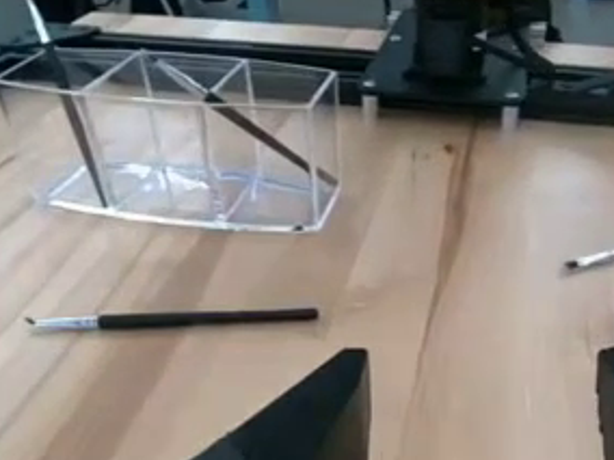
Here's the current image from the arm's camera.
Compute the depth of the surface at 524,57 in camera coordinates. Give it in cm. Roughly 54.8 centimetres from the viewpoint.
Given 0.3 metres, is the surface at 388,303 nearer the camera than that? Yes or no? no
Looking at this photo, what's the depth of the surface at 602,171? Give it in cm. The camera is 45.4 centimetres from the surface at 602,171.
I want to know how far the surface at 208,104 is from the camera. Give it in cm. About 38.6 centimetres from the camera.
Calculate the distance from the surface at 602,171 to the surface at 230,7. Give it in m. About 2.465 metres.
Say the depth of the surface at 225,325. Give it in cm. Close to 35.3 centimetres.
